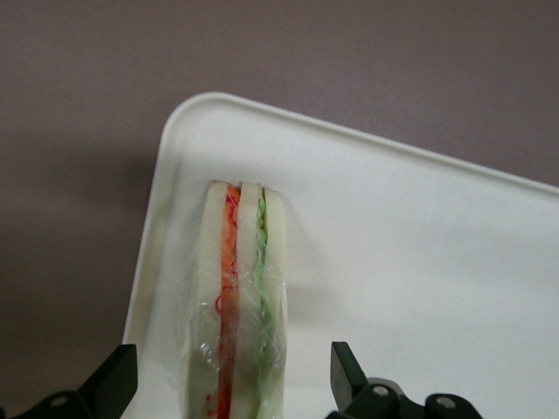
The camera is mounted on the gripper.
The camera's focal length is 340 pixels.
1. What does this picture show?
A sandwich in clear plastic wrap lies on a white tray on a brownish surface, with black gripper fingers at the bottom edge.
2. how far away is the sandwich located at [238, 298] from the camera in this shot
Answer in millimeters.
167
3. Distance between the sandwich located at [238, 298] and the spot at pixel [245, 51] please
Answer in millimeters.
152
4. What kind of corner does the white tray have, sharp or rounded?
The tray has a rounded corner.
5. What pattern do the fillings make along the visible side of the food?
Lengthwise red and green stripes
